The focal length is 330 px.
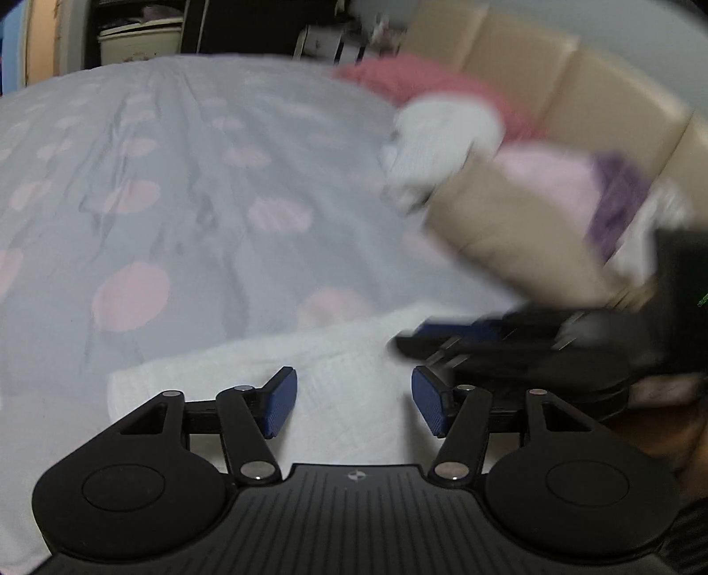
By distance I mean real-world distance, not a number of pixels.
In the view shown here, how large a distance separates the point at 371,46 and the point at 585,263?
63.77 inches

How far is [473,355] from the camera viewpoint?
0.140m

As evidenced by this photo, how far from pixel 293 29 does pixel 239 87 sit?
159.5 cm

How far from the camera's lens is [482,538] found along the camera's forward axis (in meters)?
0.038

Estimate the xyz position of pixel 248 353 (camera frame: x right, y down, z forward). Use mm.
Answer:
(-75, 44, 217)

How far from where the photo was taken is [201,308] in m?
0.236

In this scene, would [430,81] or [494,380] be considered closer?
[494,380]

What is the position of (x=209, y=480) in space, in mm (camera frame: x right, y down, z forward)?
(-28, 37, 51)

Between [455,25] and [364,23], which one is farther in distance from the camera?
[364,23]

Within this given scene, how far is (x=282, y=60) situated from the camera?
1.089 meters

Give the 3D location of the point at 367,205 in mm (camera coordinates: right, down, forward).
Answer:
(15, -109, 414)

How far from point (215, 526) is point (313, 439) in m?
0.129

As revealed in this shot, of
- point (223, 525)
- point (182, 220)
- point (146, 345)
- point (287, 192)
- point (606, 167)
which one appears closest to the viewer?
point (223, 525)

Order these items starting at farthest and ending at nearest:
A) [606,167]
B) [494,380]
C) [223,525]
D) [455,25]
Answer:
[455,25] > [606,167] > [494,380] > [223,525]

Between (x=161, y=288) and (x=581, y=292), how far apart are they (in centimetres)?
45.3

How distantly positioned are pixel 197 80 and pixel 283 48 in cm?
153.3

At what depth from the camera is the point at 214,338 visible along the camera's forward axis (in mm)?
223

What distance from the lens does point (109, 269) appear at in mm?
229

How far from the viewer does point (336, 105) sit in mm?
727

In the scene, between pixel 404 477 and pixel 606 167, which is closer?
pixel 404 477

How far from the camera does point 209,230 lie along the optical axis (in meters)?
0.298

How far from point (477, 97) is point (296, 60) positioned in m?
0.801

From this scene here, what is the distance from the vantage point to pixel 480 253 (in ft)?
1.262
